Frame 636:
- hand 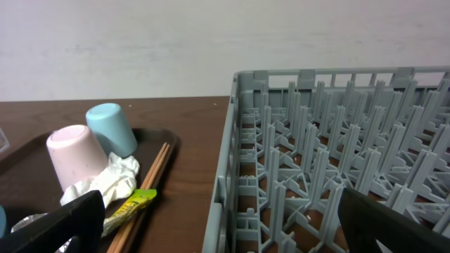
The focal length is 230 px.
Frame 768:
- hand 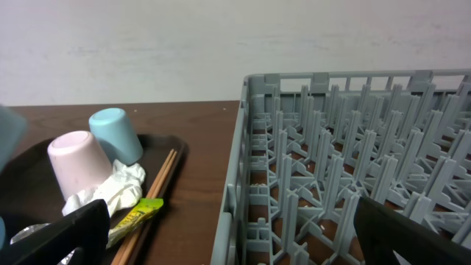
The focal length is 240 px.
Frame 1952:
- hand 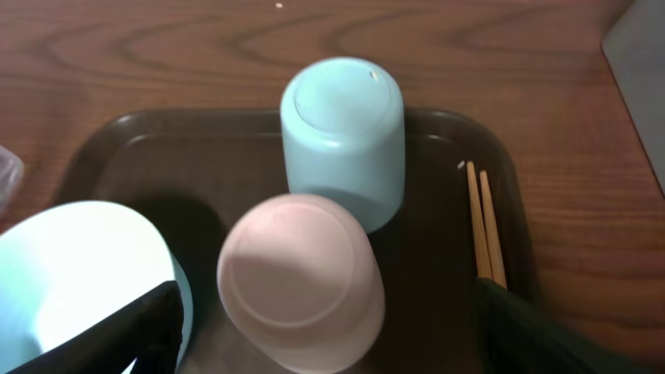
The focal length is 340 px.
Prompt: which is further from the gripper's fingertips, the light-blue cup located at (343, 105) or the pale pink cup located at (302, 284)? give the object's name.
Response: the light-blue cup

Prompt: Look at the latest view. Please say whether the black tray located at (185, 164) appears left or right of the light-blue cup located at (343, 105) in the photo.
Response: left

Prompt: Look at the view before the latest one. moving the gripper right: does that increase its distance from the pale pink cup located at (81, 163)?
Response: yes

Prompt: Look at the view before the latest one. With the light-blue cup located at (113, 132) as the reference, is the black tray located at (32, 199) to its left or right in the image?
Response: left

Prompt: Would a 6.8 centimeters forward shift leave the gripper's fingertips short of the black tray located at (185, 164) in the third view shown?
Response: yes

